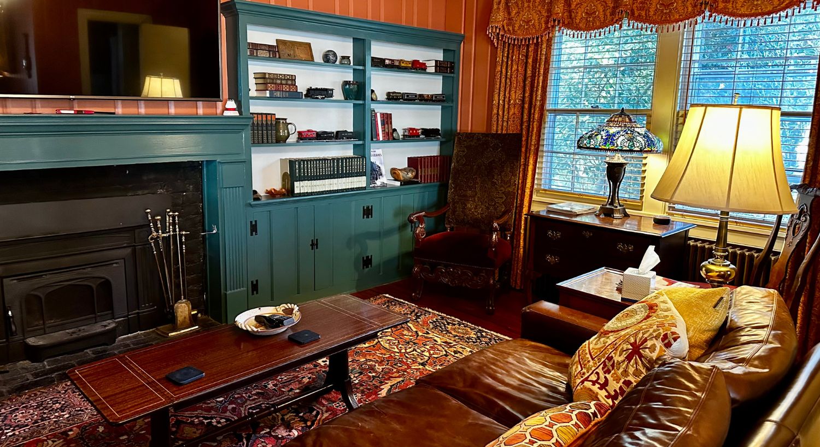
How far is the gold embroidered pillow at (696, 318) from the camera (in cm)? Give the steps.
Edge pixels: (654, 292), (730, 291)
Physical span ~ 23.9 cm
Apparent span = sqrt((730 - 654)**2 + (292 - 291)**2) = 76 px
Focal length ~ 590 px
Depth = focal length * physical span / apparent span = 590 * 23.9 / 76 = 185.5 cm
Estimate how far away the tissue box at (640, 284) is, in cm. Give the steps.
Edge pixels: (621, 283), (655, 283)
Physical span ~ 15.3 cm
Apparent span = 655 - 621 = 34 px
Depth = focal length * physical span / apparent span = 590 * 15.3 / 34 = 265.5 cm
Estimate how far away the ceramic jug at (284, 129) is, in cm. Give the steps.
Edge pixels: (284, 117), (284, 142)
Physical span ~ 17.6 cm
Apparent span = 142 - 117 = 25 px
Depth = focal length * physical span / apparent span = 590 * 17.6 / 25 = 415.4 cm
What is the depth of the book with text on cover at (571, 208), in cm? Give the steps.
Edge pixels: (547, 205), (596, 211)
Physical span ~ 34.3 cm
Apparent span = sqrt((596 - 547)**2 + (211 - 205)**2) = 49 px
Depth = focal length * physical span / apparent span = 590 * 34.3 / 49 = 413.0 cm
